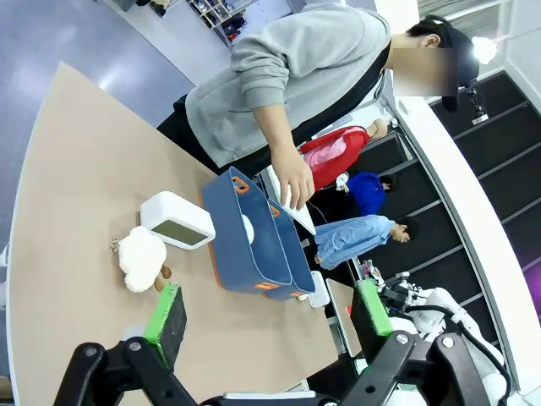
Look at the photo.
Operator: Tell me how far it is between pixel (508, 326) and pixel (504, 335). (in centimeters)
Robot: 13.2 cm
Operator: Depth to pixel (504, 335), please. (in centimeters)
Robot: 303.8 cm
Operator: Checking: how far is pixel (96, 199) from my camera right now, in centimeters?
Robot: 40.0 cm
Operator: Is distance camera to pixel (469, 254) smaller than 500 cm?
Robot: yes
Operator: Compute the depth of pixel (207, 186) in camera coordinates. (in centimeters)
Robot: 69.3 cm
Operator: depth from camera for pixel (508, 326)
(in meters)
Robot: 3.020 m
